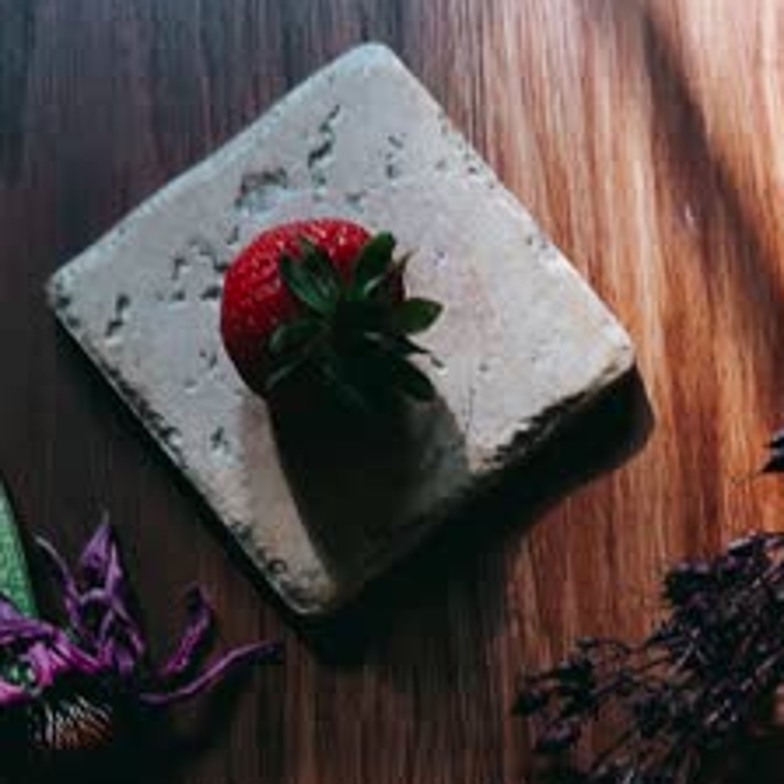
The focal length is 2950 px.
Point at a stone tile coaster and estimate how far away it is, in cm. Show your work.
Position in the image: (456, 257)
Opposite edges: (71, 327), (617, 327)
Size in pixels = 617 - 71 = 546 px
Real size: about 12.9 cm
Depth = focal length * real size / size in pixels = 2950 * 12.9 / 546 = 69.7 cm
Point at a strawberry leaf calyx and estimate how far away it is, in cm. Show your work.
Position in the image: (351, 327)
Opposite edges: (302, 239), (418, 400)
Size in pixels = sqrt((418 - 302)^2 + (400 - 239)^2) = 198 px
Real size: about 4.4 cm
Depth = focal length * real size / size in pixels = 2950 * 4.4 / 198 = 65.6 cm
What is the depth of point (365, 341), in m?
0.656
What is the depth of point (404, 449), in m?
0.692
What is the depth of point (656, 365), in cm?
70.4
